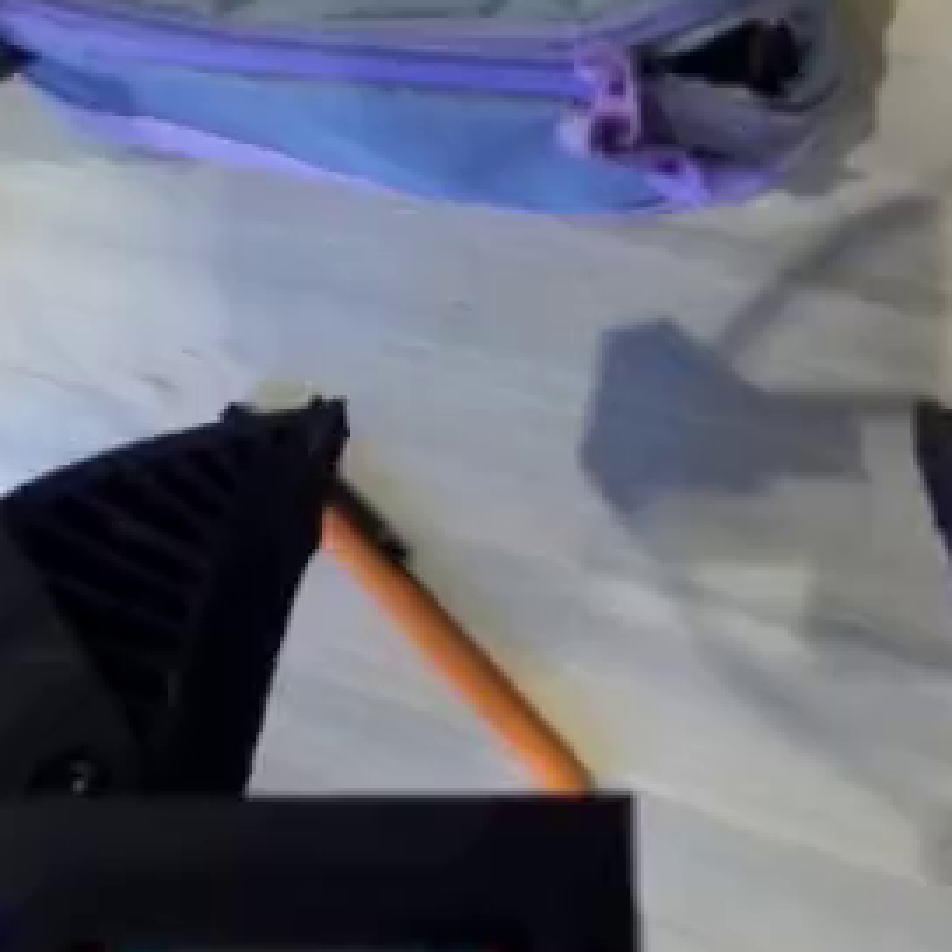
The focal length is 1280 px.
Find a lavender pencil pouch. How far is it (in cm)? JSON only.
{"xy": [512, 29], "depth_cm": 25.1}
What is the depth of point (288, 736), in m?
0.38
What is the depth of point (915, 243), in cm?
31.8
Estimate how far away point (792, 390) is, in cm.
32.9
